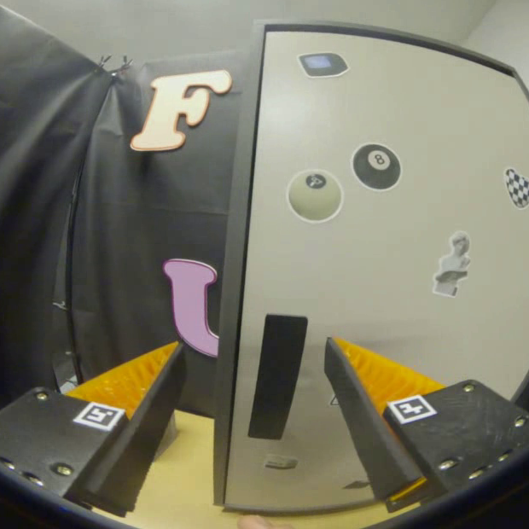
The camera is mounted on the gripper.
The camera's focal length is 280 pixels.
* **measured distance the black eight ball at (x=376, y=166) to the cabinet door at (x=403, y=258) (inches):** 3.5
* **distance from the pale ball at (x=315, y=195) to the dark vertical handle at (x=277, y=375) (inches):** 6.8
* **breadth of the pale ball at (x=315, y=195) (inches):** 1.7
